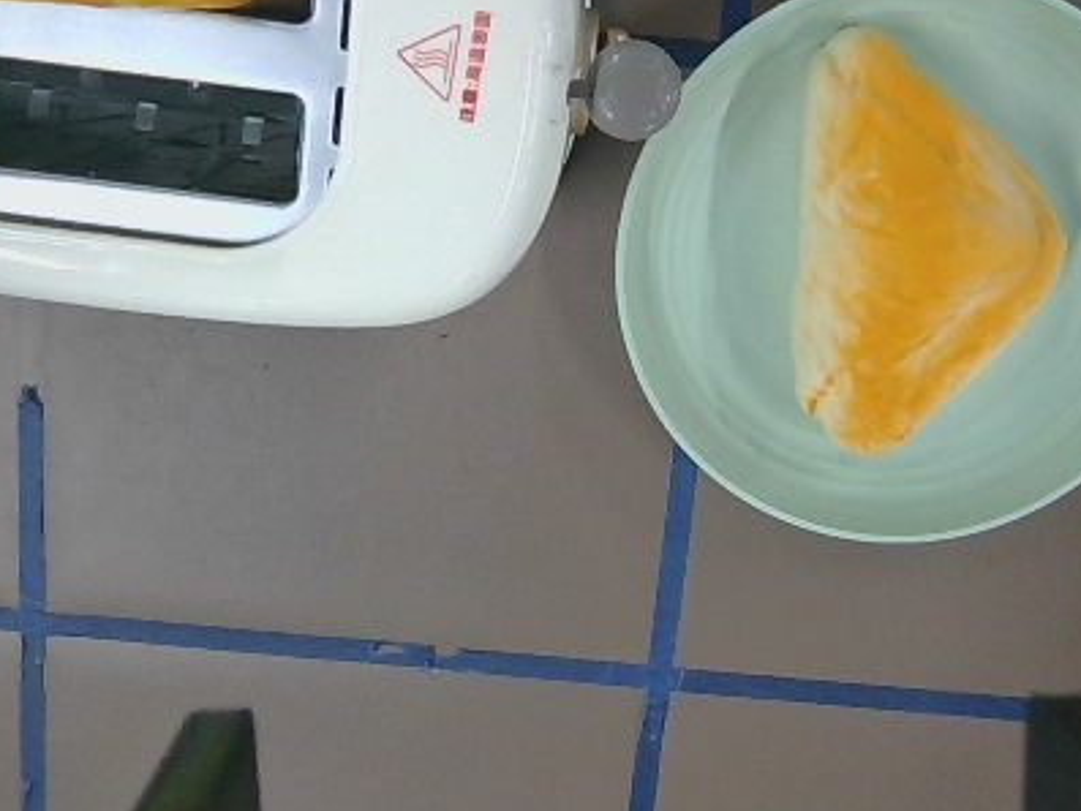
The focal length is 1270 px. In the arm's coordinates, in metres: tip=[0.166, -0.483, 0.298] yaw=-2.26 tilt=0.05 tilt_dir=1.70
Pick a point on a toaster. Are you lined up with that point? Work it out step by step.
Toaster: pixel (330, 151)
Going straight down, the gripper lands at: (600, 311)
Offset right in the picture ≈ -0.063 m
Offset up in the picture ≈ 0.067 m
Picture right, in the arm's axes = (cos(yaw), sin(yaw)) = (cos(-2.26), sin(-2.26)) = (-0.636, -0.772)
Picture up, in the arm's axes = (-sin(yaw), cos(yaw)) = (0.772, -0.636)
Move = offset right × picture right + offset up × picture up = -0.063 × (-0.636, -0.772) + 0.067 × (0.772, -0.636) = (0.092, 0.006) m
Target = tip + move = (0.166, -0.483) + (0.092, 0.006) = (0.258, -0.477) m
Distance to move = √(0.092² + 0.006²) = 0.092 m
Lined up (within 0.02 m)? 0.092 ≥ 0.02, so no
